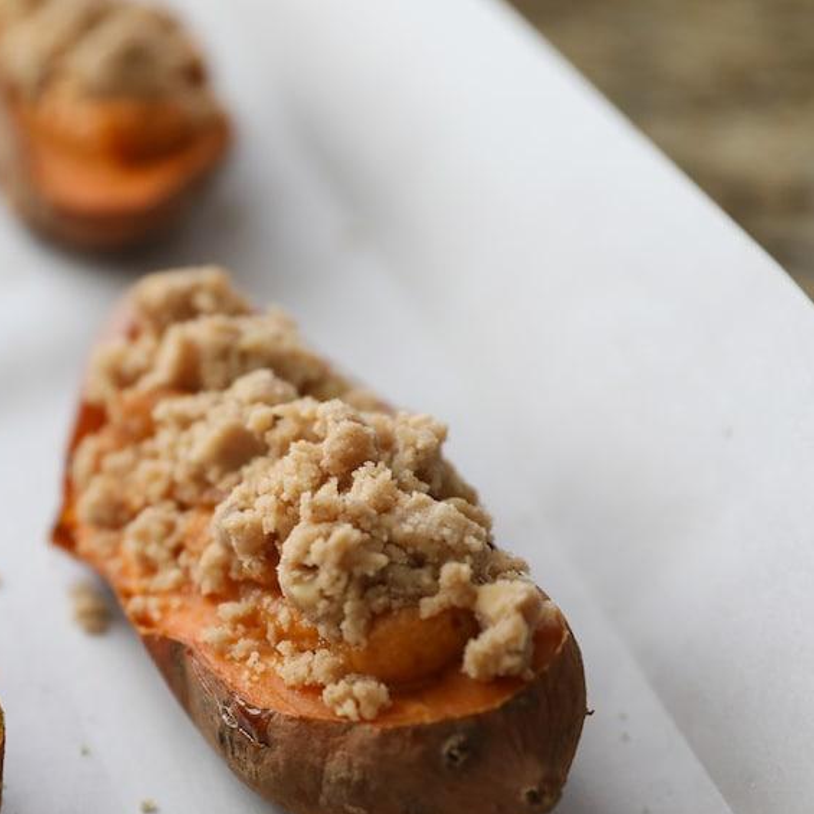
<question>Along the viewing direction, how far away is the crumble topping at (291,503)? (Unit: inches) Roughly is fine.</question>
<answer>Somewhere near 16in.</answer>
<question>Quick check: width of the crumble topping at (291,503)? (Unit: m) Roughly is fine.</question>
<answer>I'd put it at 0.04m.</answer>
